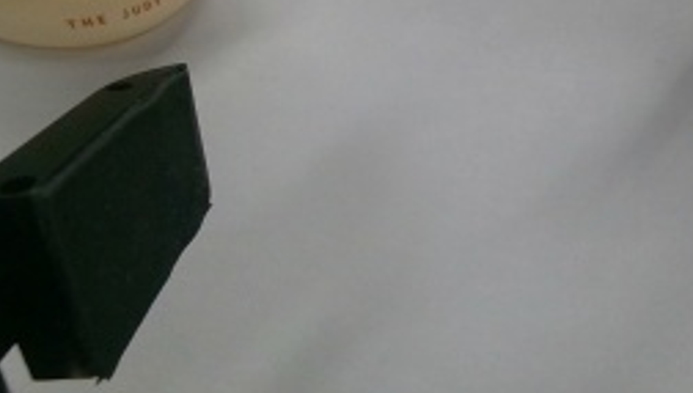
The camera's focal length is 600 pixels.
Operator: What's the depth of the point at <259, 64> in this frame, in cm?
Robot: About 23.6 centimeters
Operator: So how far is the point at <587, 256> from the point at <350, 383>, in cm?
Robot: About 9.9 centimeters
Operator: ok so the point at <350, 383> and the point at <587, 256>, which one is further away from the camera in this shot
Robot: The point at <587, 256>
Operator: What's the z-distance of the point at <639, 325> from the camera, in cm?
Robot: About 20.5 centimeters
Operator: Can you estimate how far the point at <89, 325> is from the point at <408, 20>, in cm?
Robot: About 21.4 centimeters
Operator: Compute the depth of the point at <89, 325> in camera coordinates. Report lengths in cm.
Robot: About 7.3 centimeters
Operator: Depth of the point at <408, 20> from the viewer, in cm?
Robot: About 25.8 centimeters
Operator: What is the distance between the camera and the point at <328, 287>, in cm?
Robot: About 19.7 centimeters
